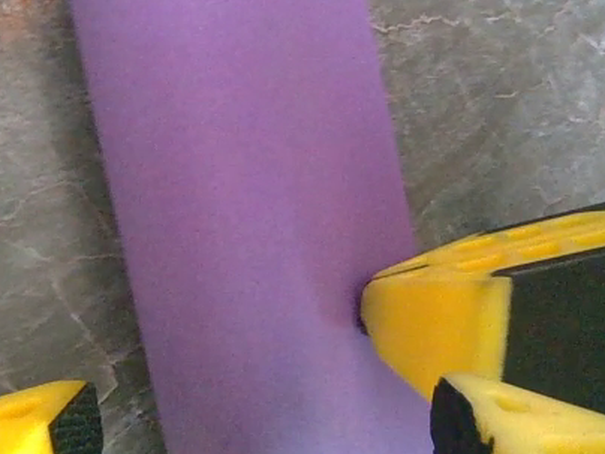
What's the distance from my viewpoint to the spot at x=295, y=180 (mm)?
136 millimeters
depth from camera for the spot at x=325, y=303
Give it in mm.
142 millimeters
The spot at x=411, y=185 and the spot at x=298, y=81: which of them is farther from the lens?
the spot at x=411, y=185
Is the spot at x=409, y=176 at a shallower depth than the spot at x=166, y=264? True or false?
false
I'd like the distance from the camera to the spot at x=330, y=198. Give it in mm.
143 millimeters
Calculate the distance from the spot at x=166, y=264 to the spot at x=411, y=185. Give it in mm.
75 millimeters
